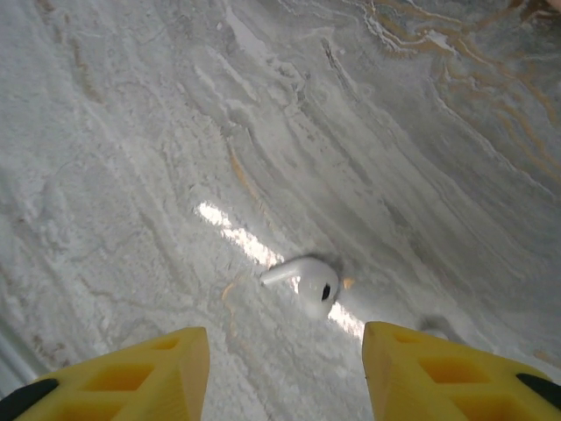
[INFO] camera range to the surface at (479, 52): 11 cm
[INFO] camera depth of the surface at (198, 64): 14 cm
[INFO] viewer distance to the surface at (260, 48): 13 cm
